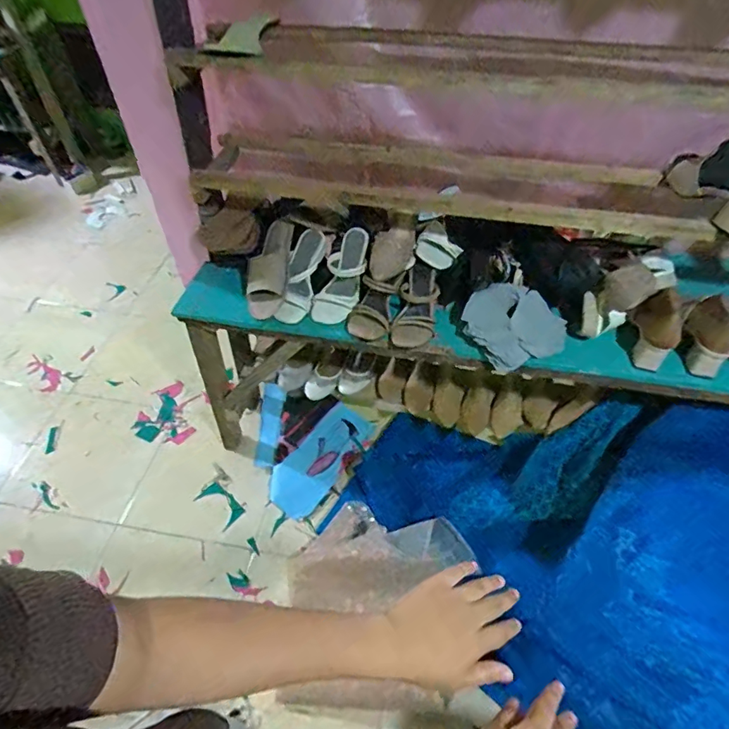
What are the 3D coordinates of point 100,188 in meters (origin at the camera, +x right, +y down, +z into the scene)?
(-1.279, -0.853, 2.271)

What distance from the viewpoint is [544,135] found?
1.02 m

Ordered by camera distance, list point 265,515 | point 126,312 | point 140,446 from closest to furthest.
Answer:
1. point 265,515
2. point 140,446
3. point 126,312

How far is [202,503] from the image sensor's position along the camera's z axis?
1358mm

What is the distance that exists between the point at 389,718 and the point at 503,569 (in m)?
0.41

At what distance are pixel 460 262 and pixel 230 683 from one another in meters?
0.84

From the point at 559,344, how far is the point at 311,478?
78.8 centimetres

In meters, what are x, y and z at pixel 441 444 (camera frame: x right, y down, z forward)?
(0.230, 0.240, 1.404)

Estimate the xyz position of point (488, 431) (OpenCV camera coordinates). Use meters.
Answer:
(0.355, 0.191, 1.339)

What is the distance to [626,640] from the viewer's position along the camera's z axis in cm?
71.5

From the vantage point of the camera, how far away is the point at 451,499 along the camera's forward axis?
1.28m

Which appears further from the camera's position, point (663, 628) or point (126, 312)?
point (126, 312)

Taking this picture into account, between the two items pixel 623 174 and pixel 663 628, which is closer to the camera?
pixel 663 628

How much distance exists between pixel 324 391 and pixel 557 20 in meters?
0.95

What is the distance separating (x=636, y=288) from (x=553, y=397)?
450 millimetres

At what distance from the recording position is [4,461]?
140.6cm

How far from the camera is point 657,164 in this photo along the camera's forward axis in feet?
3.33

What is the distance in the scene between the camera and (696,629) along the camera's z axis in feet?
2.17

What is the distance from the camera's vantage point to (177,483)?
4.551 feet

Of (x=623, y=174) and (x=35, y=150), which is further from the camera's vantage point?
(x=35, y=150)

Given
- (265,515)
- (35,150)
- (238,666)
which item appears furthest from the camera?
(35,150)

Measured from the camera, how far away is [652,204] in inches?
42.14

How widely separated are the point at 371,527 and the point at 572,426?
0.57 m
